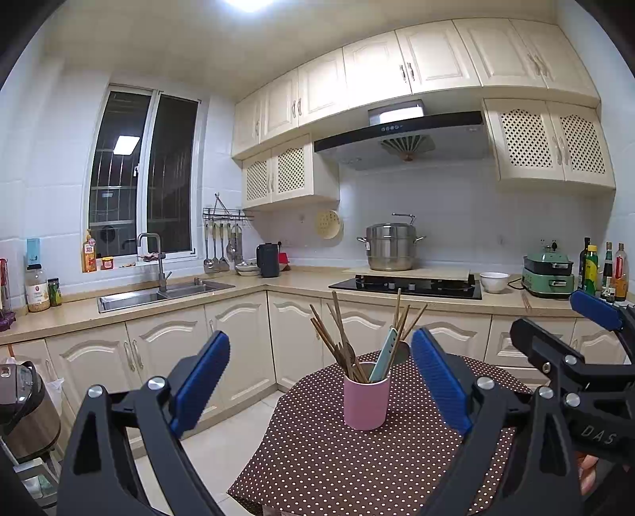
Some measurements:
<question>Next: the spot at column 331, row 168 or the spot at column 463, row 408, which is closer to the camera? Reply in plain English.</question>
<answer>Depth-wise, of the spot at column 331, row 168 and the spot at column 463, row 408, the nearer is the spot at column 463, row 408.</answer>
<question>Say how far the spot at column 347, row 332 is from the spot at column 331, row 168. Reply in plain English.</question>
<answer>The distance separating the spot at column 347, row 332 and the spot at column 331, row 168 is roughly 1.09 meters.</answer>
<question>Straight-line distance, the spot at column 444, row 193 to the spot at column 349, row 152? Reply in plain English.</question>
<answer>The spot at column 444, row 193 and the spot at column 349, row 152 sit about 0.61 meters from each other.</answer>
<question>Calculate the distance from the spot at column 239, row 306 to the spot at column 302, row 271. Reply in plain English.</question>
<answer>The segment joining the spot at column 239, row 306 and the spot at column 302, row 271 has a length of 0.68 meters.</answer>
